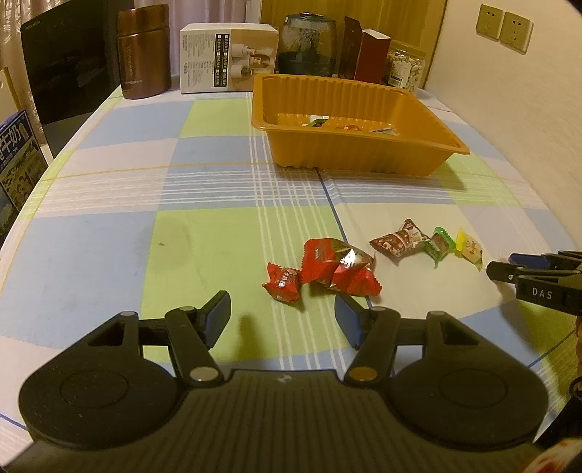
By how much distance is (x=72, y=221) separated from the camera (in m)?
0.222

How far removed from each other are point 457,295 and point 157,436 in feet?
0.823

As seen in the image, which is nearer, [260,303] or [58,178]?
[260,303]

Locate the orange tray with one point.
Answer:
(357, 160)

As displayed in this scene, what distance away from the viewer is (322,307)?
196 mm

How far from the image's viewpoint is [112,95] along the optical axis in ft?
1.502

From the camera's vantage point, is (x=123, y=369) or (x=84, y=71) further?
(x=84, y=71)

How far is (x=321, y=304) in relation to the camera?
198mm

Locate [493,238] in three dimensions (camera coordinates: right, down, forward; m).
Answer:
(0.258, 0.009, 0.263)

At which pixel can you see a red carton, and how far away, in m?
(367, 55), 0.466 m

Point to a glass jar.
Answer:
(307, 46)

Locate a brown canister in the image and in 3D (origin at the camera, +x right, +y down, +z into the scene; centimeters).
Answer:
[144,55], at (-26.1, -32.9, 37.9)

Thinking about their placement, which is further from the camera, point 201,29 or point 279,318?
point 201,29

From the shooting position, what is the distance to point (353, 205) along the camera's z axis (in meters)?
0.276

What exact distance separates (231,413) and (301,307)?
0.150 meters

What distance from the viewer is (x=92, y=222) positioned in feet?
0.738

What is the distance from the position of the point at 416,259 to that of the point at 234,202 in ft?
0.601

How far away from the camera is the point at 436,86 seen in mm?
614

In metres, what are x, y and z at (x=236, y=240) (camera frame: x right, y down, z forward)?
(-0.041, 0.008, 0.232)

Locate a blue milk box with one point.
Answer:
(18,156)

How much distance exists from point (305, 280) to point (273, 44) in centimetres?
43.8

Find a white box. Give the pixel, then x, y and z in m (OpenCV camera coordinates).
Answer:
(229, 58), at (-0.100, -0.315, 0.419)

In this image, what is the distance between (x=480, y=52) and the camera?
0.418 meters
